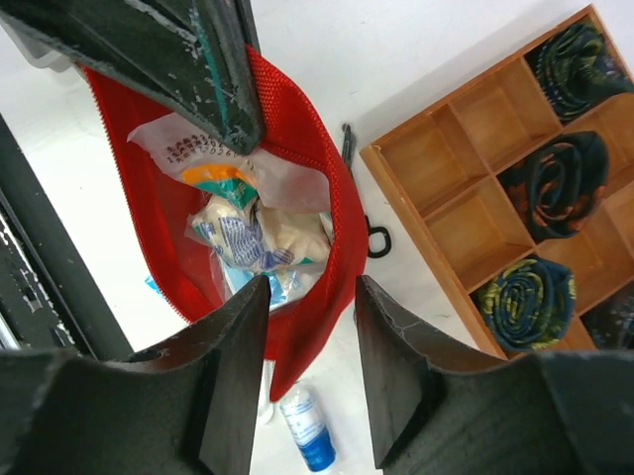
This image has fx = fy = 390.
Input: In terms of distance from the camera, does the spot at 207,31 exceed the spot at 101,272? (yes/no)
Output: No.
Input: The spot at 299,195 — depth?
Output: 135 mm.
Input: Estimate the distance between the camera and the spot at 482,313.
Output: 375 mm.
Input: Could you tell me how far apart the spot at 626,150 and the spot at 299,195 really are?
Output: 453 mm.
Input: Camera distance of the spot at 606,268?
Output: 419 mm.
